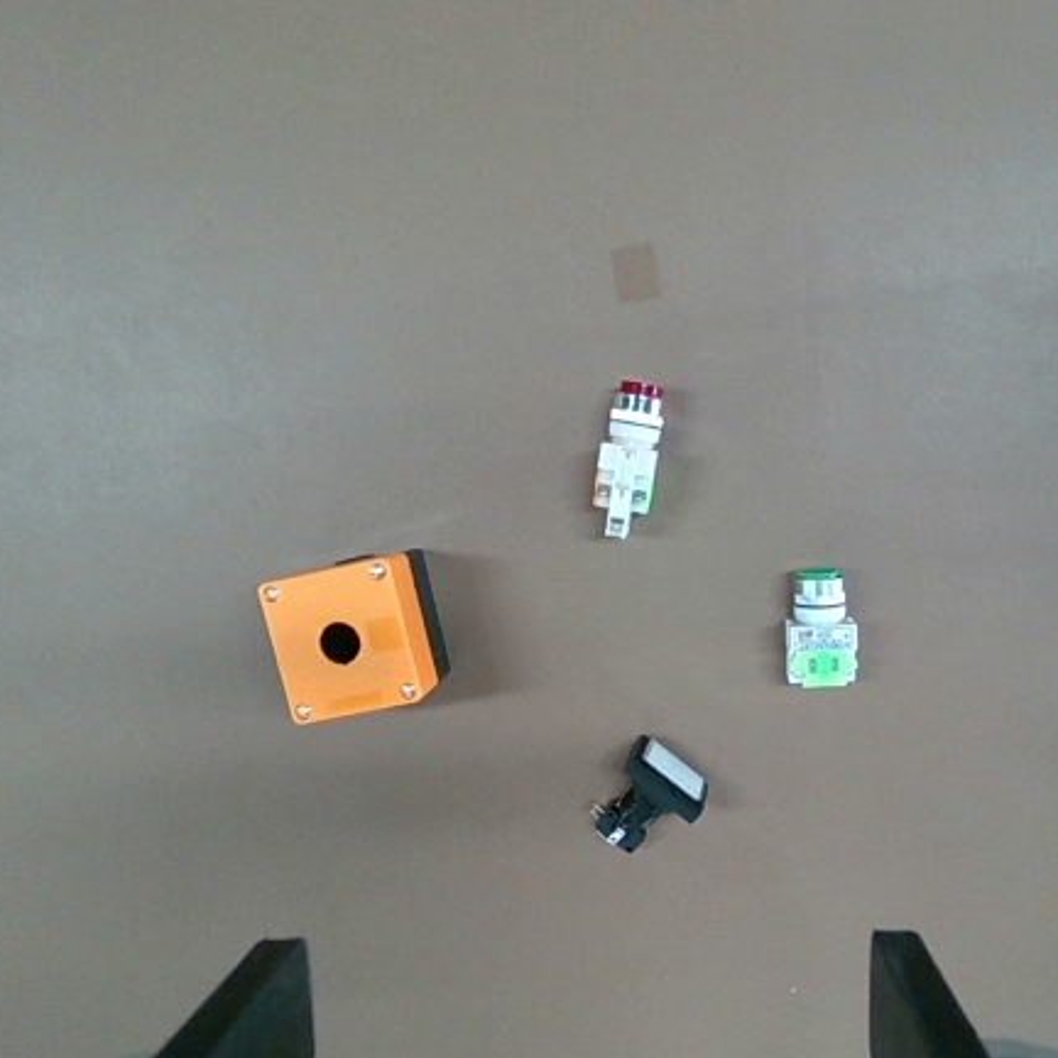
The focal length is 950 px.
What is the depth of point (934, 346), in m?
0.52
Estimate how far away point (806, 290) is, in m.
0.52
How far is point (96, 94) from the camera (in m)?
0.51
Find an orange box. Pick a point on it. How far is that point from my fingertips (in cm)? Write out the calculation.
Where the fingertips would meet: at (597, 957), depth ≈ 16.4 cm
Orange box: at (351, 625), depth ≈ 49.2 cm
Ahead = object depth - fingertip depth = 49.2 - 16.4 = 32.8 cm
Right of the fingertips ≈ -14.8 cm
Down from the fingertips ≈ -4.8 cm
Distance = sqrt(ahead^2 + right^2 + down^2) = sqrt(32.8^2 + (-14.8)^2 + (-4.8)^2) = 36.3 cm
